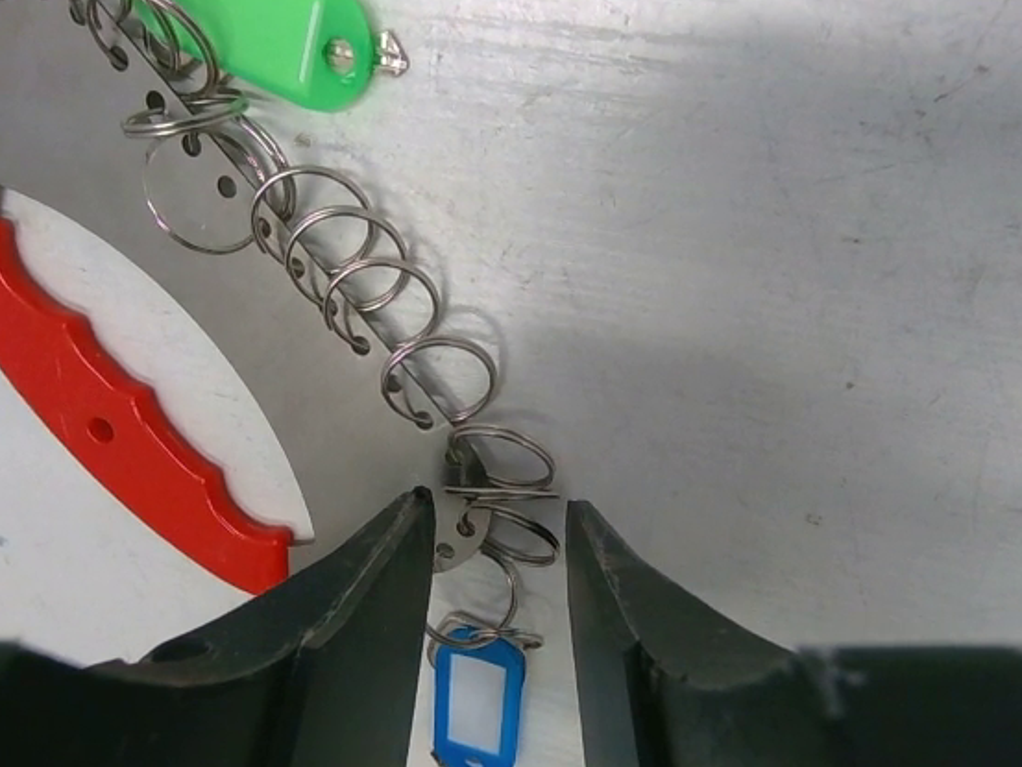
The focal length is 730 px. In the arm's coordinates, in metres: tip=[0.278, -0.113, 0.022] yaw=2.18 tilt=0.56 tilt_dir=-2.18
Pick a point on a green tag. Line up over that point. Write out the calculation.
Green tag: at (294, 36)
Going straight down, the gripper lands at: (505, 492)
Gap right in the image ≈ -0.036 m
Gap up in the image ≈ 0.088 m
Image right, in the arm's axes = (cos(yaw), sin(yaw)) = (cos(2.18), sin(2.18)) = (-0.572, 0.820)
Image up, in the arm's axes = (-sin(yaw), cos(yaw)) = (-0.820, -0.572)
Move = gap right × image right + gap up × image up = -0.036 × (-0.572, 0.820) + 0.088 × (-0.820, -0.572) = (-0.052, -0.080) m
New position = tip + move = (0.278, -0.113) + (-0.052, -0.080) = (0.226, -0.193) m
Length of the move = √((-0.052)² + (-0.080)²) = 0.095 m
Lined up before moving (within 0.02 m)? 0.095 ≥ 0.02, so no
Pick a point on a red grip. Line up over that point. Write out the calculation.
Red grip: at (106, 414)
Going straight down, the gripper lands at: (505, 492)
Gap right in the image ≈ -0.098 m
Gap up in the image ≈ 0.010 m
Image right, in the arm's axes = (cos(yaw), sin(yaw)) = (cos(2.18), sin(2.18)) = (-0.572, 0.820)
Image up, in the arm's axes = (-sin(yaw), cos(yaw)) = (-0.820, -0.572)
Move = gap right × image right + gap up × image up = -0.098 × (-0.572, 0.820) + 0.010 × (-0.820, -0.572) = (0.048, -0.086) m
New position = tip + move = (0.278, -0.113) + (0.048, -0.086) = (0.326, -0.199) m
Length of the move = √(0.048² + (-0.086)²) = 0.098 m
Lined up before moving (within 0.02 m)? 0.098 ≥ 0.02, so no
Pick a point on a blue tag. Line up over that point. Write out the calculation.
Blue tag: at (462, 732)
Going straight down, the gripper lands at: (505, 492)
Gap right in the image ≈ -0.012 m
Gap up in the image ≈ -0.071 m
Image right, in the arm's axes = (cos(yaw), sin(yaw)) = (cos(2.18), sin(2.18)) = (-0.572, 0.820)
Image up, in the arm's axes = (-sin(yaw), cos(yaw)) = (-0.820, -0.572)
Move = gap right × image right + gap up × image up = -0.012 × (-0.572, 0.820) + (-0.071) × (-0.820, -0.572) = (0.065, 0.031) m
New position = tip + move = (0.278, -0.113) + (0.065, 0.031) = (0.343, -0.082) m
Length of the move = √(0.065² + 0.031²) = 0.072 m
Lined up before moving (within 0.02 m)? 0.072 ≥ 0.02, so no
